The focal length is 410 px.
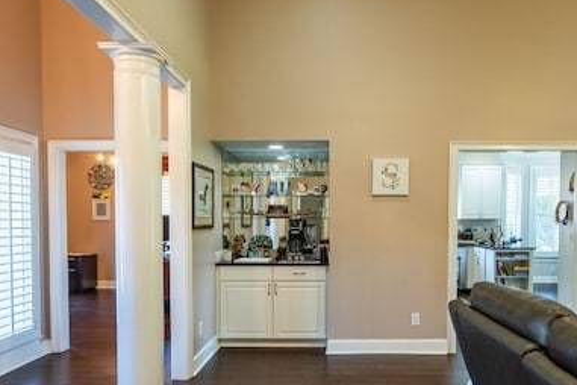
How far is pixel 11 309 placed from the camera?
12.6ft

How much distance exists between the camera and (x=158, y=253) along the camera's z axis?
2875 mm

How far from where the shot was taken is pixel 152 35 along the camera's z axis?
2.83 metres

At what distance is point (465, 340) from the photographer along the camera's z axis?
7.02 feet

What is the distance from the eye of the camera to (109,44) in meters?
2.70

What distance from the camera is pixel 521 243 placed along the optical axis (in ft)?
24.5

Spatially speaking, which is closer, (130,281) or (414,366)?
(130,281)

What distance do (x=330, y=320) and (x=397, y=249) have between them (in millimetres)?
993

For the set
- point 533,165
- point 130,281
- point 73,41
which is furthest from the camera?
point 533,165

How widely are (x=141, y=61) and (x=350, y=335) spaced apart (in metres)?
3.14

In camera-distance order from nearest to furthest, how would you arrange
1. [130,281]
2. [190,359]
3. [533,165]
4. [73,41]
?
[130,281] < [190,359] < [73,41] < [533,165]

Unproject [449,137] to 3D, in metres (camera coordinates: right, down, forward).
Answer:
(1.65, -0.57, 4.09)

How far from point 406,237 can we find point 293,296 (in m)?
1.32

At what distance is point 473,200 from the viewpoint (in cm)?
731

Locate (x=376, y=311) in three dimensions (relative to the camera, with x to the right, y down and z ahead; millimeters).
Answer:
(907, 1209, 4139)

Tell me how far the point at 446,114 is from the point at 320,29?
1550 mm

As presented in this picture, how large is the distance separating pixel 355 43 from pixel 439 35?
0.87 m

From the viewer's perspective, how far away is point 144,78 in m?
2.74

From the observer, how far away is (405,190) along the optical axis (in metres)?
4.10

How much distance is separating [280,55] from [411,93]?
1.39m

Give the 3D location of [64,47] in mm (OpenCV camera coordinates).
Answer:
(-2215, -1443, 4214)

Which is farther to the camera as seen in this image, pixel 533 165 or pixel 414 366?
pixel 533 165

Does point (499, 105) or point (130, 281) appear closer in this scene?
point (130, 281)
